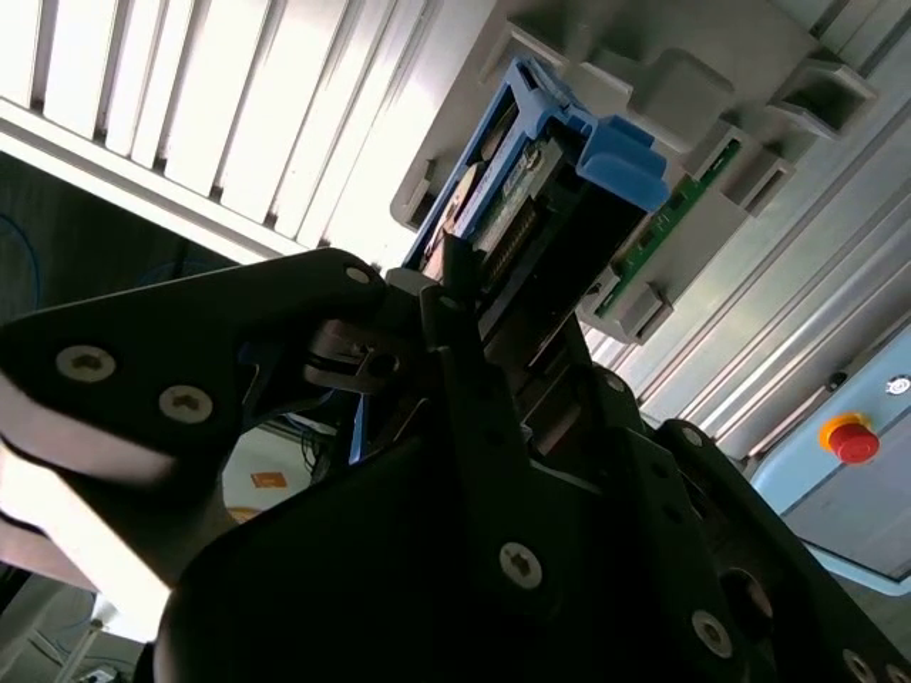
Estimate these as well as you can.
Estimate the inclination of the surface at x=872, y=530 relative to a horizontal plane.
3°
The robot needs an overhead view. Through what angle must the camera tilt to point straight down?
32°
